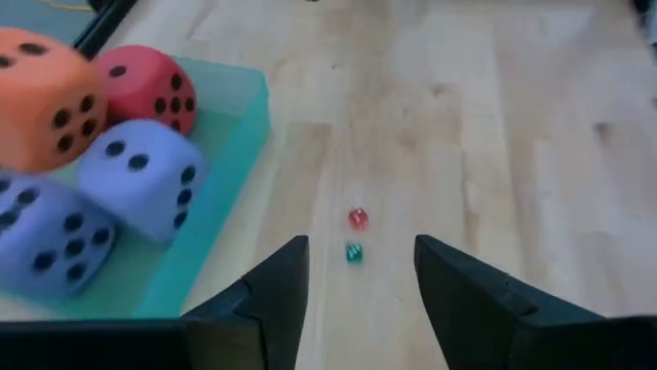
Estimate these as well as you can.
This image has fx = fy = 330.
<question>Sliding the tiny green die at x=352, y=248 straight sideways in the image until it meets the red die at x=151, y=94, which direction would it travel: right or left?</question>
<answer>left</answer>
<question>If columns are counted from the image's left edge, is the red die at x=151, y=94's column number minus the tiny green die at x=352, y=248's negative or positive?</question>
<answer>negative</answer>
